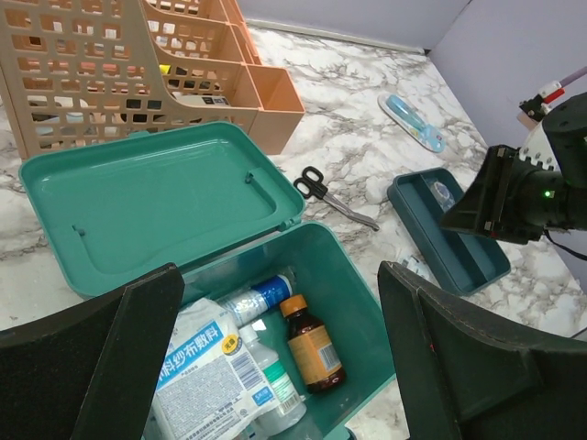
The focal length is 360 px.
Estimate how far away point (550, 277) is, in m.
0.675
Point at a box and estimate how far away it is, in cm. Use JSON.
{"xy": [193, 197], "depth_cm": 35.3}
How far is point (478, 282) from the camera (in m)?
0.575
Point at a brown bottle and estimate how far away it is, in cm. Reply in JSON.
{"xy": [308, 339], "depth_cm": 37.0}
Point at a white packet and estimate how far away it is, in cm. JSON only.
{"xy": [213, 390], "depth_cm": 28.3}
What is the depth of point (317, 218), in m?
0.511
